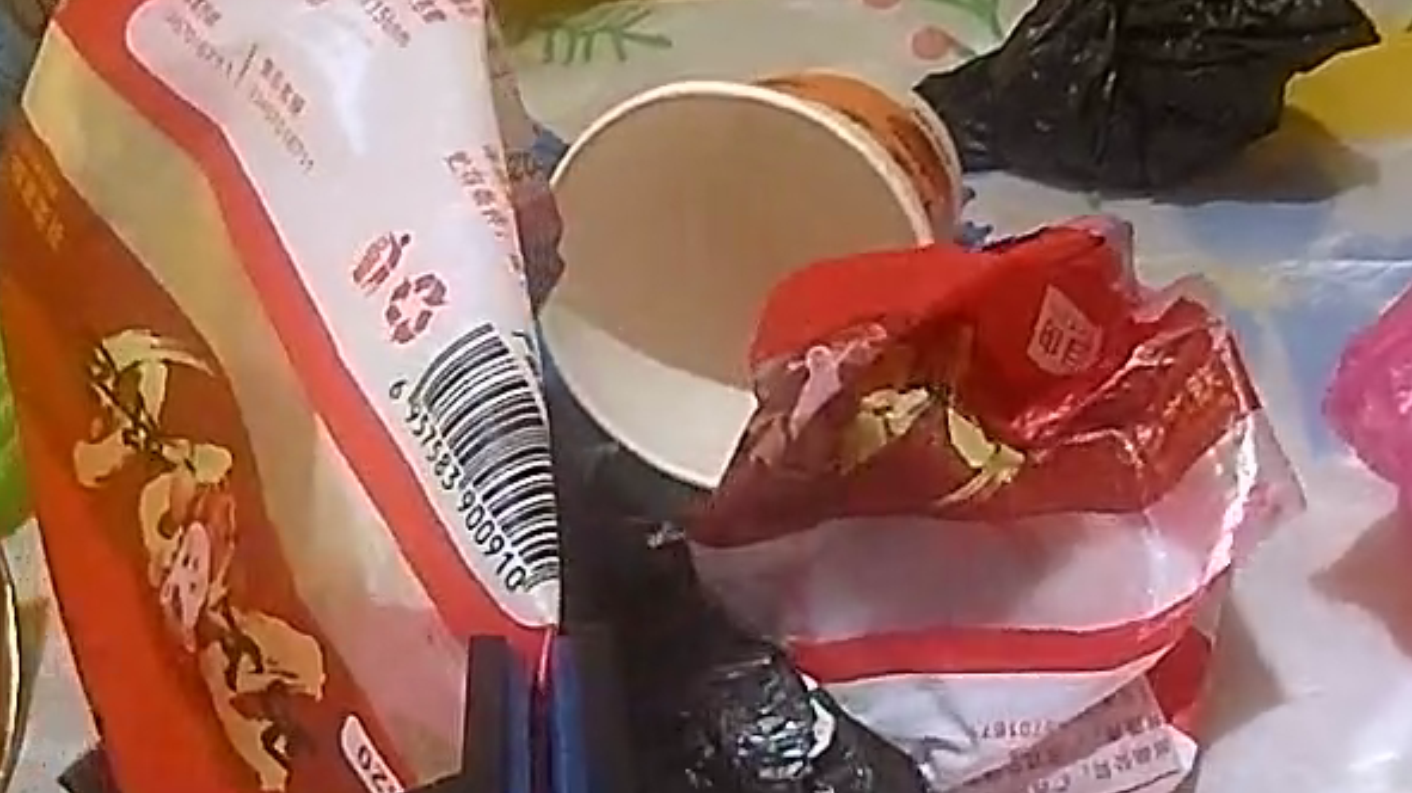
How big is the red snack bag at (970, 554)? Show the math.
Real size ≈ 7.5 cm
Endpoints: (895, 741), (1104, 223)
Size in pixels = √((1104 - 895)² + (741 - 223)²) = 559 px
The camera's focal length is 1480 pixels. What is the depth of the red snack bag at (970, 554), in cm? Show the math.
Distance from the camera = focal length × real size / size in pixels = 1480 × 7.5 / 559 = 19.9 cm
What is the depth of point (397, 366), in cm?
14.6
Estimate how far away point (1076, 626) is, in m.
0.184
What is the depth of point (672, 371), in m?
0.258
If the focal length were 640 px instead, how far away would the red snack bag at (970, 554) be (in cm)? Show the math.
Distance from the camera = focal length × real size / size in pixels = 640 × 7.5 / 559 = 8.6 cm
